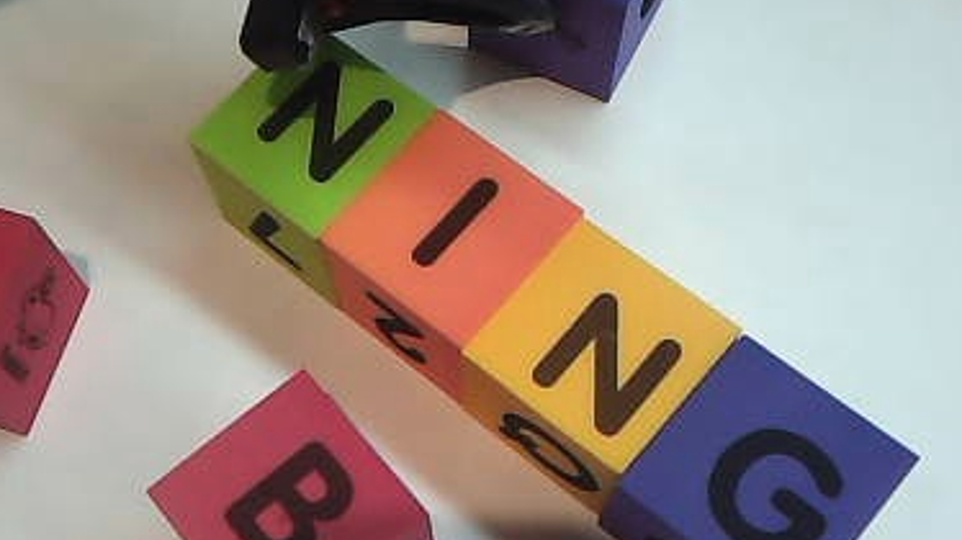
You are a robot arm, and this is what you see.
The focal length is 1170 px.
With the gripper opened to 10 centimetres, will the orange block at (433, 248) fit between the fingers?
Answer:
Yes
Estimate the distance between the camera and the purple block at (762, 479). I need it in cm.
Answer:
28.0 centimetres
What distance separates the orange block at (433, 248) from the camera? I need it in cm.
Answer:
30.7 centimetres
Checking: how far is the purple block at (762, 479) from the orange block at (433, 248)? I need it in cm.
Answer:
10.0 centimetres
